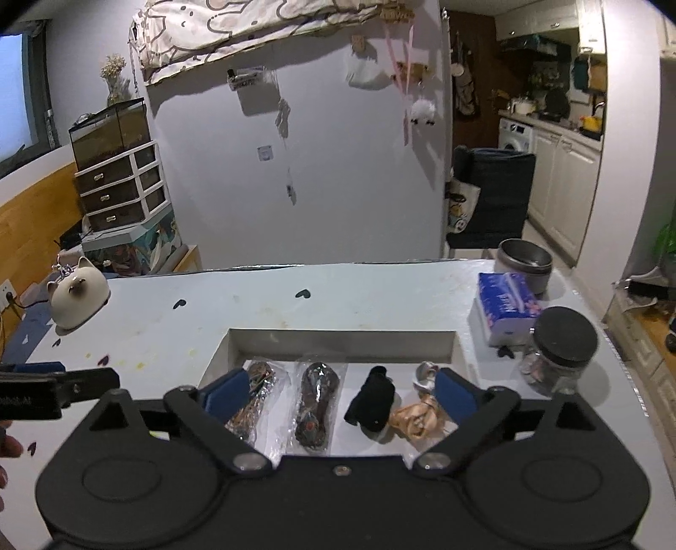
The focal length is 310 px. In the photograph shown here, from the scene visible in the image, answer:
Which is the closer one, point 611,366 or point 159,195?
point 611,366

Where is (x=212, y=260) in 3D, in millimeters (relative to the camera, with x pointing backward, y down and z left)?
(-1363, -157, 615)

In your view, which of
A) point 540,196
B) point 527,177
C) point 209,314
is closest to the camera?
point 209,314

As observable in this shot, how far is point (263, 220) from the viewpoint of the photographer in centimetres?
124.2

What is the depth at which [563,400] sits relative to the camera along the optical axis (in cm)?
7.1

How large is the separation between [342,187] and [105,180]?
0.949 meters

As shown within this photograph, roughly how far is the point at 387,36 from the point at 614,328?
5.837 ft

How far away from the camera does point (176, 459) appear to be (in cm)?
5.0

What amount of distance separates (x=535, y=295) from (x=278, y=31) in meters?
1.075

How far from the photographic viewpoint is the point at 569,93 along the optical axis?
176.8 centimetres

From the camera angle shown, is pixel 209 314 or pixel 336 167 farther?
pixel 336 167

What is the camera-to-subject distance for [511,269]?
485 mm

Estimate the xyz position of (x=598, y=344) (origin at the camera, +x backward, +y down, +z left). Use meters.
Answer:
(-0.298, 0.064, -0.320)

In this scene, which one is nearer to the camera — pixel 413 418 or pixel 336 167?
pixel 413 418

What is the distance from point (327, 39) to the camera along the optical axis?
0.800 m

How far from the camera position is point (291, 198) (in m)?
1.182

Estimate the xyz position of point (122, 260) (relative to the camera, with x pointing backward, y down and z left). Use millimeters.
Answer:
(-992, -131, 861)

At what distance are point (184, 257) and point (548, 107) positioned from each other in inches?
117.85

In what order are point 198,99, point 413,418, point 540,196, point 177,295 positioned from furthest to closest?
point 540,196
point 198,99
point 177,295
point 413,418

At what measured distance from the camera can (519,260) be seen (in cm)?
50.9

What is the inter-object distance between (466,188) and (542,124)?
4.760ft

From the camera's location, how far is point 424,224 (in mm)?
1221
